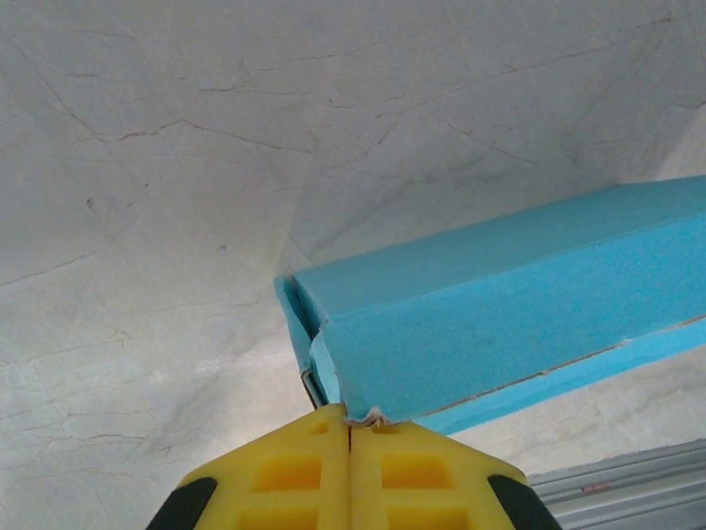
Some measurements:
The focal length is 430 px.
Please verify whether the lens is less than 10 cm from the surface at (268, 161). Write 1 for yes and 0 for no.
0
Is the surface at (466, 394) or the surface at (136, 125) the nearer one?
surface at (466, 394)
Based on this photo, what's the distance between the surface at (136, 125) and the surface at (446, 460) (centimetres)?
18.7
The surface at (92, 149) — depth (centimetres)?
18.8
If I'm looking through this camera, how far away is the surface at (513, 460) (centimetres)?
28.2
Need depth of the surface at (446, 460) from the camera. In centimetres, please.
6.8
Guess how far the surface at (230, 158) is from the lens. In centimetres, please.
20.1
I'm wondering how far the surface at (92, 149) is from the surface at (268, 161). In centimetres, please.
7.6
